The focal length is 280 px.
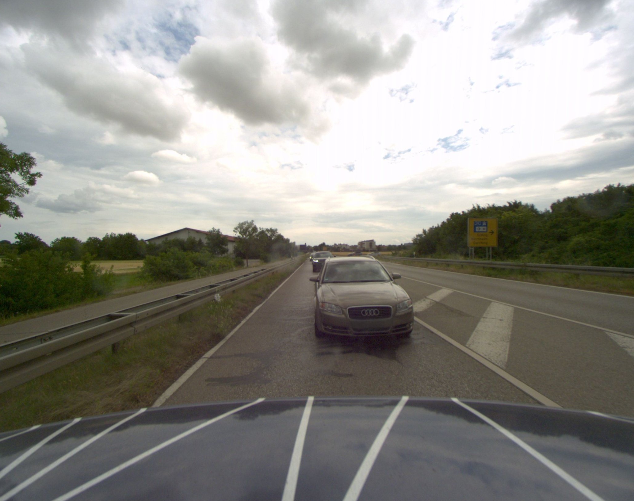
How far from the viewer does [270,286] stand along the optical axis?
42.0 ft

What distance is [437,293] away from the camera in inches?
414

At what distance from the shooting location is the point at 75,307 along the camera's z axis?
32.4 ft

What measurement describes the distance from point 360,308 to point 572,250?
23.5m

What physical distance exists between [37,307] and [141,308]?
10.1ft

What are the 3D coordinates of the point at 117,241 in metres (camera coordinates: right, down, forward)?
(-53.72, -2.46, 73.95)

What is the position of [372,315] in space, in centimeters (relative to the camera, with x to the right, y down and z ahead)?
(87, 102, 439)

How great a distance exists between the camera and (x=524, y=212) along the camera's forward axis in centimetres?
2951

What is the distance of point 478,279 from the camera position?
14736 mm

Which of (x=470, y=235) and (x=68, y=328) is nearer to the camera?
(x=68, y=328)

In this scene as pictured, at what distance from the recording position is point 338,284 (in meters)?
6.82

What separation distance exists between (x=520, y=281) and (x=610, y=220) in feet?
43.1

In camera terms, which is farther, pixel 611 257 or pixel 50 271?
pixel 611 257

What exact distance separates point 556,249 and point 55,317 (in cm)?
2929

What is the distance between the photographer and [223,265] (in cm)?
2915

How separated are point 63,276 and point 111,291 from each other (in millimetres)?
1834

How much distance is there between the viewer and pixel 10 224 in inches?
284

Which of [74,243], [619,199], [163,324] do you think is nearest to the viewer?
[163,324]

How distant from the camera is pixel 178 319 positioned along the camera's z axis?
5075 millimetres

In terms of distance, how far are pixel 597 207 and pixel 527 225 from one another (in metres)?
5.70

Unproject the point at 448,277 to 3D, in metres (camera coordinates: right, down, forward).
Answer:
(7.34, 1.54, 15.77)

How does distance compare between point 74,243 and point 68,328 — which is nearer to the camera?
point 68,328

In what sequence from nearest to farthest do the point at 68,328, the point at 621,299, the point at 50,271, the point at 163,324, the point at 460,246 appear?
the point at 163,324, the point at 68,328, the point at 621,299, the point at 50,271, the point at 460,246
